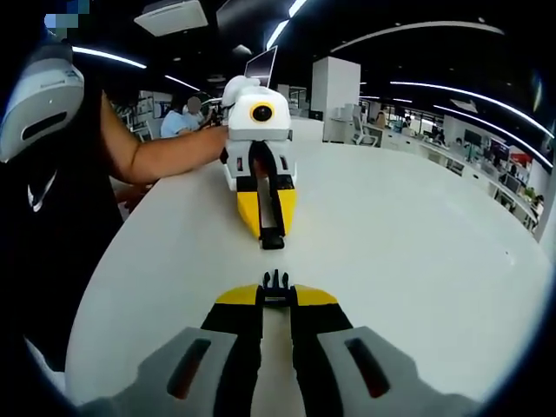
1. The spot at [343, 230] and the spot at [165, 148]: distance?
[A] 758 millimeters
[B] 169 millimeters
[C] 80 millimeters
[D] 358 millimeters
[D]
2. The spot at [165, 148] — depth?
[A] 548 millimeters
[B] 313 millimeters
[B]
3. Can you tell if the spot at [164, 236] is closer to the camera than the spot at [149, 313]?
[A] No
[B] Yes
[A]
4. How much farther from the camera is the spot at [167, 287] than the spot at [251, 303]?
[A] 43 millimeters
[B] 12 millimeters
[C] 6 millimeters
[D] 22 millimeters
[A]
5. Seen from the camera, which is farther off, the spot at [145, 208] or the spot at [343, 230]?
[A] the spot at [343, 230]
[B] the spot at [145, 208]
[B]
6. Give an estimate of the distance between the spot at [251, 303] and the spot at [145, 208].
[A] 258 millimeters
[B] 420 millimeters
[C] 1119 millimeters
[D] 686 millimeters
[A]
